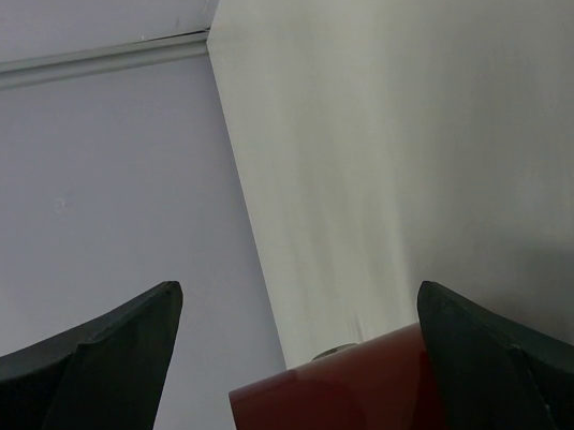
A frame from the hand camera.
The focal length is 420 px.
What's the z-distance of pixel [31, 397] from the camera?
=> 6.8 centimeters
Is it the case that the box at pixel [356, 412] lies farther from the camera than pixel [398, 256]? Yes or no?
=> No
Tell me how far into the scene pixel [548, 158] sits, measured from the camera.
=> 10.7 centimeters
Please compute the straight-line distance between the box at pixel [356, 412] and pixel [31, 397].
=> 8.2 centimeters
